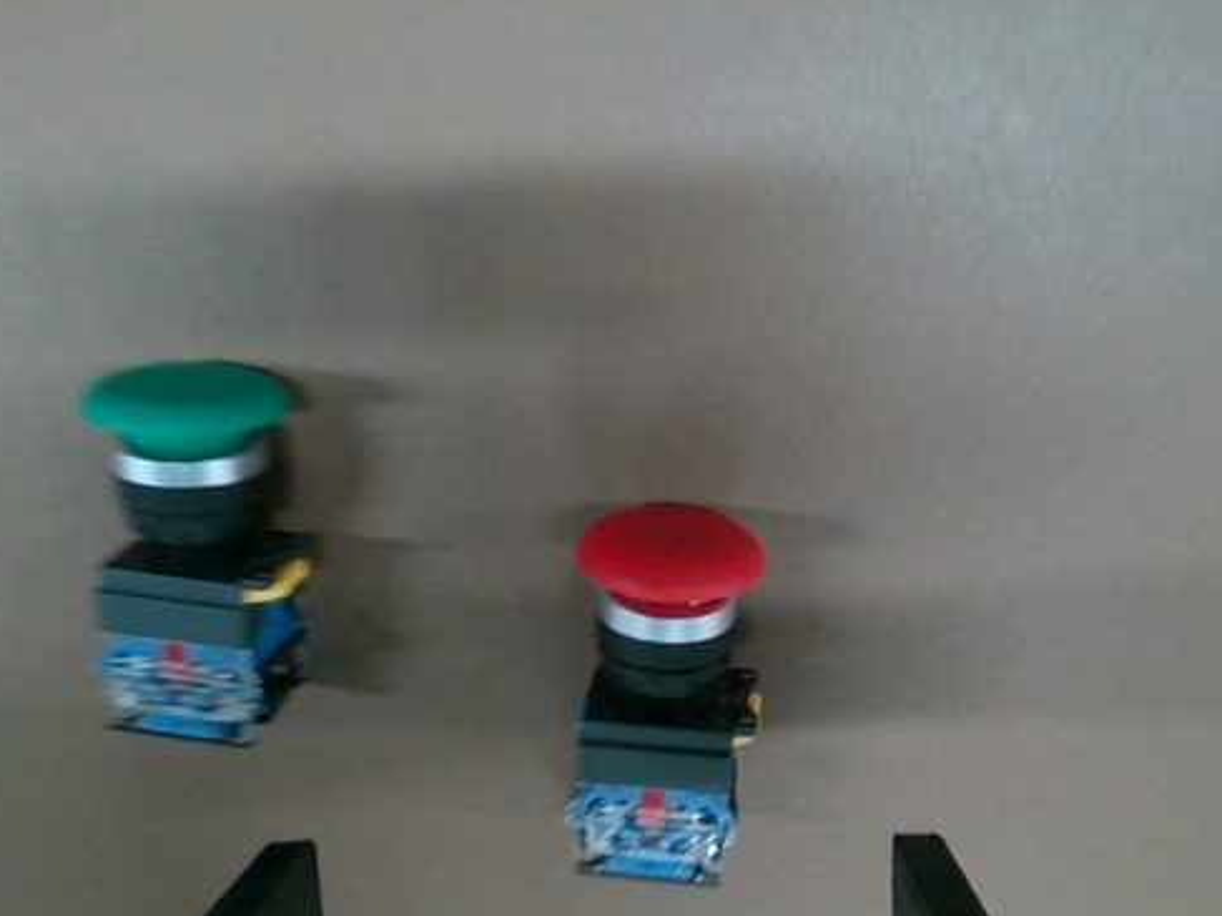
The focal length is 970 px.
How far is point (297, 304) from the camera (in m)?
0.21
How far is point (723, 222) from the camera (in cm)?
20.4
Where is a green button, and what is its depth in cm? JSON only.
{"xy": [171, 410], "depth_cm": 19.5}
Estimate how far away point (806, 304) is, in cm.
20.8
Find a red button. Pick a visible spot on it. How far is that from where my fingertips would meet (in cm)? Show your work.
Where the fingertips would meet: at (607, 854), depth ≈ 16.4 cm
Red button: at (668, 560), depth ≈ 20.0 cm
Forward = object depth - fingertip depth = 20.0 - 16.4 = 3.6 cm
Right of the fingertips ≈ 1.0 cm
Down from the fingertips ≈ -4.7 cm
Total distance = sqrt(forward^2 + right^2 + down^2) = sqrt(3.6^2 + 1.0^2 + (-4.7)^2) = 6.0 cm
